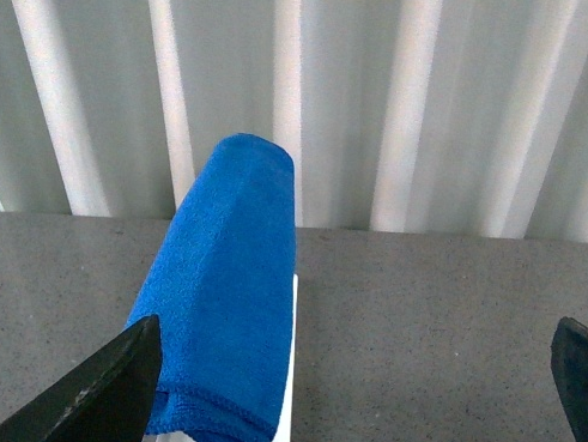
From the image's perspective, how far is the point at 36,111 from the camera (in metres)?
0.658

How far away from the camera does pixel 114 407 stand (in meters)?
0.081

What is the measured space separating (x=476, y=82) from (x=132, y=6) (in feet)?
1.413

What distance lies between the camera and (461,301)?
1.841 ft

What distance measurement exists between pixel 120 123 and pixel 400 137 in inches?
14.92

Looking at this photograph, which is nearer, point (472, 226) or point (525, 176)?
point (525, 176)

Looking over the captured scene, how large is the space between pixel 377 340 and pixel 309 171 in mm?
253

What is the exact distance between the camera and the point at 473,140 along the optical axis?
0.648m

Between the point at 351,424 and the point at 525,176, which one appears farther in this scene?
the point at 525,176

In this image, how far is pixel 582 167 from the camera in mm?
658

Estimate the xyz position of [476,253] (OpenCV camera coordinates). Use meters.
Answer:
(0.254, 0.045, 0.657)

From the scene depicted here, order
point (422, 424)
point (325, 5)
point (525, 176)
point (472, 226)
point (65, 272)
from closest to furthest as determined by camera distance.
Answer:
1. point (422, 424)
2. point (325, 5)
3. point (65, 272)
4. point (525, 176)
5. point (472, 226)

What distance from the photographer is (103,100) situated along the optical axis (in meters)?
0.636

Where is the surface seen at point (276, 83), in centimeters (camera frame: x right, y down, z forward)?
(-2.2, -17.2, 60.6)

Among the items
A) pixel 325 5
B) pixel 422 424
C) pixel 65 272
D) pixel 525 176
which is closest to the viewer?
pixel 422 424

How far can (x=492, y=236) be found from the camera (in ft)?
2.299

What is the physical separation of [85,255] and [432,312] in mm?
440

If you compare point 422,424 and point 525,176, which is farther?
point 525,176

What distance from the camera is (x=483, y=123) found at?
634 millimetres

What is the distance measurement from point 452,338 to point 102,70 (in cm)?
53.4

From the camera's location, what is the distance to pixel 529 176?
2.107ft

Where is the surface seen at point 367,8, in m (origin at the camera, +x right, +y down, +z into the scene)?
(0.085, -0.247, 0.560)

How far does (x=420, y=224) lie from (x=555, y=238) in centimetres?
21.7
